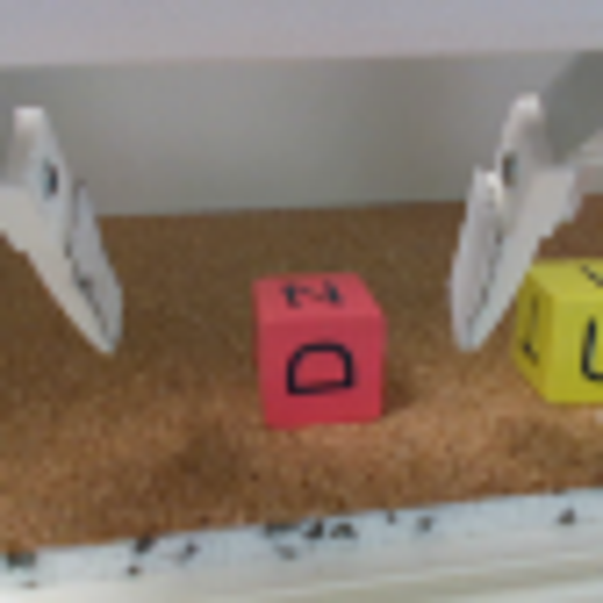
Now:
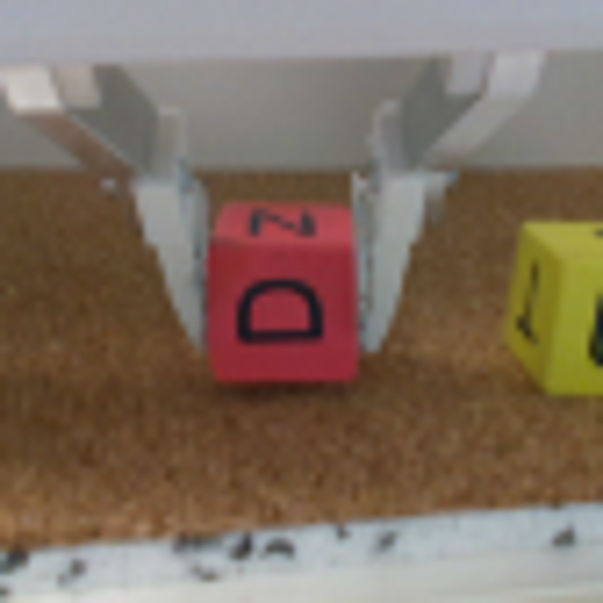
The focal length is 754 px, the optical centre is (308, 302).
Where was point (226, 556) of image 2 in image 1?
[303, 537]
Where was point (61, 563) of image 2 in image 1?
[179, 546]
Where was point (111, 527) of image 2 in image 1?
[217, 516]
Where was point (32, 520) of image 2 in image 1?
[156, 514]
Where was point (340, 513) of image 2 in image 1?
[390, 501]
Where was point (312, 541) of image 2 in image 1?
[368, 525]
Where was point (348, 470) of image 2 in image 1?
[392, 469]
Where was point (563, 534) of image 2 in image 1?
[565, 515]
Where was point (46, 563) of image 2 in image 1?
[168, 546]
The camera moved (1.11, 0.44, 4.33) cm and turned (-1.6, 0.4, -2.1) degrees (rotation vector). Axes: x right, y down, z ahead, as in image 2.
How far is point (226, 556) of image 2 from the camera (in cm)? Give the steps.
Same point in image 1: (303, 537)
Lens distortion: small
With the camera's turn undone = (303, 537) rotated by (1.6, -0.4, 2.1) degrees = (290, 514)
Disparity in x = 290 - 226 = 64 px
Pixels from centre = 290 - 308 = -18 px
Depth = (focal length * move right - pixels from centre * move ahead) / disparity = (754 * 1.11 - (-18) * 4.33) / 64 = (836.94 - (-77.94)) / 64 = 914.88 / 64 = 14.3 cm
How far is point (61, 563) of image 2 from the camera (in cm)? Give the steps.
Same point in image 1: (179, 546)
Lens distortion: small
With the camera's turn undone = (179, 546) rotated by (1.6, -0.4, 2.1) degrees = (166, 518)
Disparity in x = 166 - 61 = 105 px
Pixels from centre = 166 - 308 = -142 px
Depth = (focal length * move right - pixels from centre * move ahead) / disparity = (754 * 1.11 - (-142) * 4.33) / 105 = (836.94 - (-614.86)) / 105 = 1451.8 / 105 = 13.8 cm
